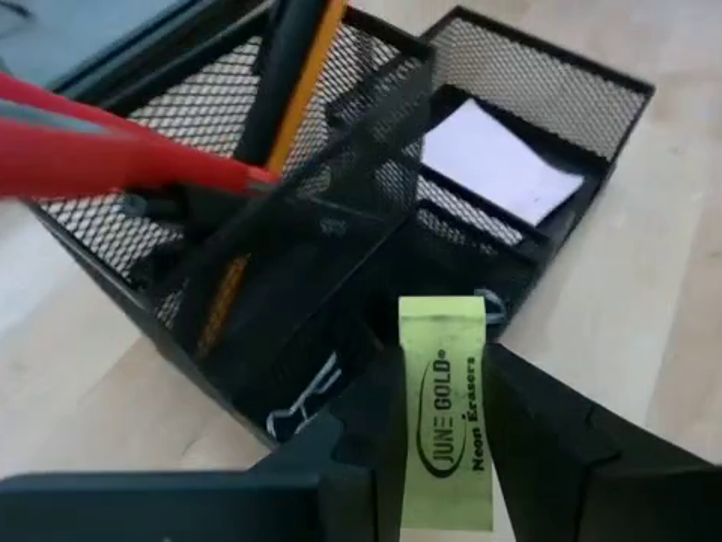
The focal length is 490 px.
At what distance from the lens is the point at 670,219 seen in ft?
0.757

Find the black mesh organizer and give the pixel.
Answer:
(358,226)

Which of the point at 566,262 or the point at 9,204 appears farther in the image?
the point at 9,204

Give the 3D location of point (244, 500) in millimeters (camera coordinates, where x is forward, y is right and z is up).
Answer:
(35, -8, -16)

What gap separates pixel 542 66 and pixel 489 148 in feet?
0.142

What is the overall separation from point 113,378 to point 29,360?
35 millimetres

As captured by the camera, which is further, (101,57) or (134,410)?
(101,57)

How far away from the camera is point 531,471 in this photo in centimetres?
7.3

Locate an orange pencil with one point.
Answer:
[291,104]

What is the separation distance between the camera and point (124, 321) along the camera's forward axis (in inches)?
8.08

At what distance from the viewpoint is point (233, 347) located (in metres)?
0.148

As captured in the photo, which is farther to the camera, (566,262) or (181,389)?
(566,262)

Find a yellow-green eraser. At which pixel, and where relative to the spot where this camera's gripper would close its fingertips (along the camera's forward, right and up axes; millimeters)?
[444, 450], offset (-13, -1, -15)

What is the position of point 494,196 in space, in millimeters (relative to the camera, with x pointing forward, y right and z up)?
(223, 62, 35)

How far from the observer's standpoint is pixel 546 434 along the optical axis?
6.7cm

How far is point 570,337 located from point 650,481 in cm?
16.4

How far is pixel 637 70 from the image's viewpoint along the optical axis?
0.296 m

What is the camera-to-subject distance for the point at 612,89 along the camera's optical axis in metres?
0.208

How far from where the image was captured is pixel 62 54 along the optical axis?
307 mm

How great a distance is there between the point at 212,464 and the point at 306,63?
135mm
